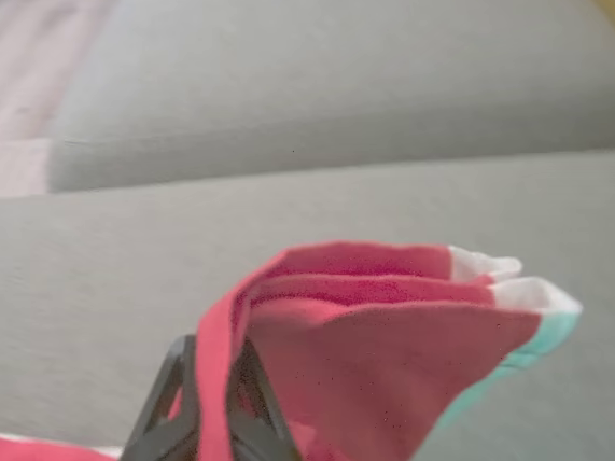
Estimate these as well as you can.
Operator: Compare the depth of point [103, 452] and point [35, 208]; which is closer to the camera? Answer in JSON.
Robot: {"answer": "point [103, 452]"}
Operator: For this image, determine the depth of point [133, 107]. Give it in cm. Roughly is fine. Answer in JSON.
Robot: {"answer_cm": 49}
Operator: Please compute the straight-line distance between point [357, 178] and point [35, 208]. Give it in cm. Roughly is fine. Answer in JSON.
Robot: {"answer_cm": 21}
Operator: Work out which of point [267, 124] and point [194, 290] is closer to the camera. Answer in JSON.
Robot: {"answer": "point [194, 290]"}
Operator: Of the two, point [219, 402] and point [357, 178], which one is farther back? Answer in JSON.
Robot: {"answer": "point [357, 178]"}
